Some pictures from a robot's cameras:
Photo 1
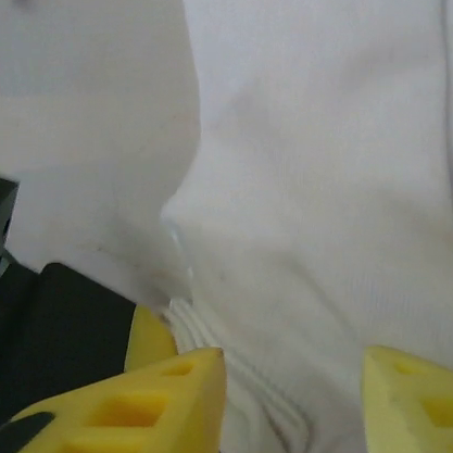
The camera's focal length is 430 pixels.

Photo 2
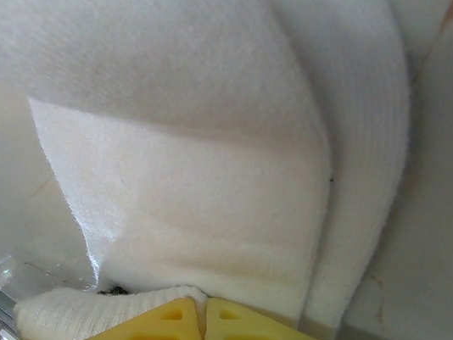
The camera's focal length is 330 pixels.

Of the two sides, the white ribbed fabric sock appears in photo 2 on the left.
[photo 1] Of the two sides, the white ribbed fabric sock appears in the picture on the right.
